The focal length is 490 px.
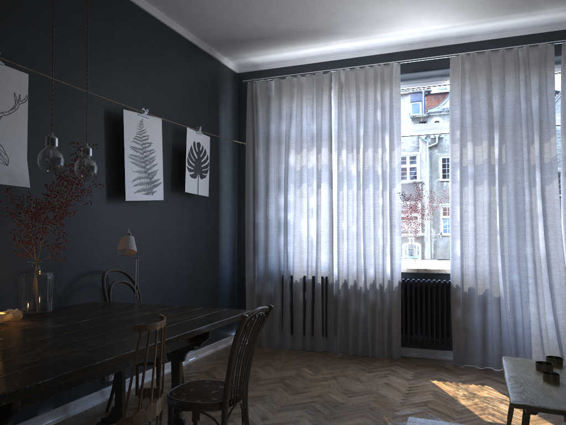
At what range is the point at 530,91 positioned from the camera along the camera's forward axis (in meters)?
4.18

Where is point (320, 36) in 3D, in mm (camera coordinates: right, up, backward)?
(353, 1710, -4573)

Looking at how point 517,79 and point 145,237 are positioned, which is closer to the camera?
point 145,237

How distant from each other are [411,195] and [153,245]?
2328mm

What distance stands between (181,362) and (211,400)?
0.55 m

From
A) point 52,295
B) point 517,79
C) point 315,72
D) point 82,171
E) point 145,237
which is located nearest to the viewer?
point 82,171

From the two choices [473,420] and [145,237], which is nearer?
[473,420]

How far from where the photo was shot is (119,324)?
2.35 meters

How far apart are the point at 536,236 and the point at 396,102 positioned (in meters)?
1.71

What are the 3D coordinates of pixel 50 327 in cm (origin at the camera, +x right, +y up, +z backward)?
(-108, -50, -228)

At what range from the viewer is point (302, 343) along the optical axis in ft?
16.1

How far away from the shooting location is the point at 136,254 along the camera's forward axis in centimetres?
323

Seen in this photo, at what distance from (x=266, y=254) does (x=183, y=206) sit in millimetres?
1077

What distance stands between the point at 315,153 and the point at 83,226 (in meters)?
2.47

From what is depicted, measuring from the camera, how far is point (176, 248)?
4.29 m

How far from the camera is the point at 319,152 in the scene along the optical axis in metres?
4.86

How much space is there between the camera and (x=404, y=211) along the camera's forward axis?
4.62m

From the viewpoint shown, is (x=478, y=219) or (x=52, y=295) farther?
(x=478, y=219)

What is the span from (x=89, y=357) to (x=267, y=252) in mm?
3414

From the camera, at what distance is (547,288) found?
4.10 metres

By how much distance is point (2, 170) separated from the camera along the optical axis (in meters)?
2.60

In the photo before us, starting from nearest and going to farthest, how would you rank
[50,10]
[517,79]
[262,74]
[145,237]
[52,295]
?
[52,295], [50,10], [145,237], [517,79], [262,74]

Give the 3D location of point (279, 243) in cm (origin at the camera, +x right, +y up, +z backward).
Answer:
(-3, -24, -503)
